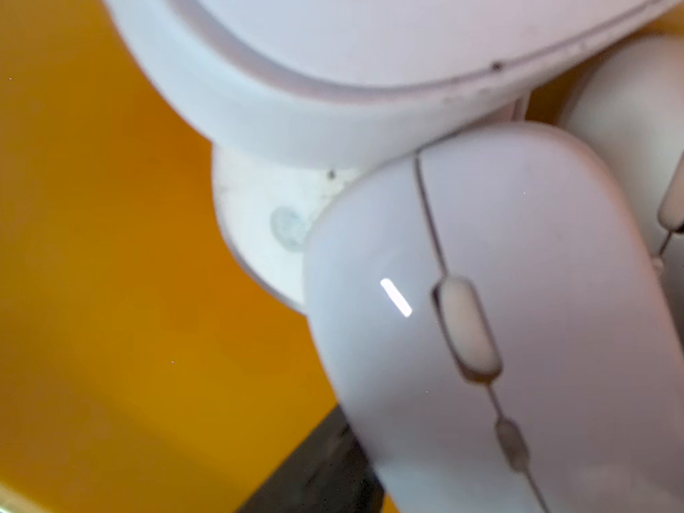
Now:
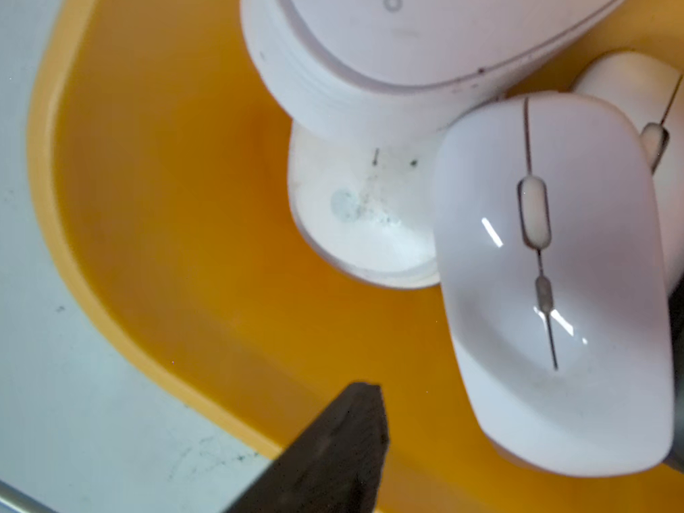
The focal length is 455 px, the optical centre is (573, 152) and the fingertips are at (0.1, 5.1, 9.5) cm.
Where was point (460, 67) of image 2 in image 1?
[458, 58]
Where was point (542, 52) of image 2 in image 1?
[604, 38]
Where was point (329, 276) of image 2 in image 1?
[274, 310]
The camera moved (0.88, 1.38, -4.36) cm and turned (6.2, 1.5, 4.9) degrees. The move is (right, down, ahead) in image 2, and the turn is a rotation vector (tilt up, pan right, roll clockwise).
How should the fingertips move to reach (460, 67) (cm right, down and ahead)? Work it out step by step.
In image 1: (458, 58)
Lens distortion: small
With the camera's turn undone = (458, 58) rotated by (-6.2, -1.5, -4.9) degrees = (442, 118)
Parallax in y = 118 - 67 = 51 px
Pixels from centre = 118 - 152 = -34 px
Depth = (focal length · move down - pixels from centre · move ahead) / parallax = (455 · 1.38 - (-34) · (-4.36)) / 51 = (627.9 - 148.24) / 51 = 479.66 / 51 = 9.4 cm
Right of the camera = (x - centre x) · depth / focal length = (460 - 573) · 9.4 / 455 = -2.3 cm
Down from the camera = (y - centre y) · depth / focal length = (67 - 152) · 9.4 / 455 = -1.8 cm
Offset = (right, down, depth) - fingertips = (-2.3, -1.8, 9.4) - (0.1, 5.1, 9.5) = (-2.4, -6.9, -0.1) cm
Between the fingers? no
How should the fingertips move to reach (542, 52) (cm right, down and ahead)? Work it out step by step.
In image 1: (604, 38)
Lens distortion: small
With the camera's turn undone = (604, 38) rotated by (-6.2, -1.5, -4.9) degrees = (584, 88)
Parallax in x = 584 - 542 = 42 px
Pixels from centre = 584 - 573 = 11 px
Depth = (focal length · move right - pixels from centre · move ahead) / parallax = (455 · 0.88 - 11 · (-4.36)) / 42 = (400.4 - (-47.96)) / 42 = 448.36 / 42 = 10.7 cm
Right of the camera ≈ -0.7 cm
Down from the camera ≈ -2.2 cm
Offset = (right, down, depth) - fingertips = (-0.7, -2.2, 10.7) - (0.1, 5.1, 9.5) = (-0.8, -7.3, 1.2) cm
Between the fingers? no
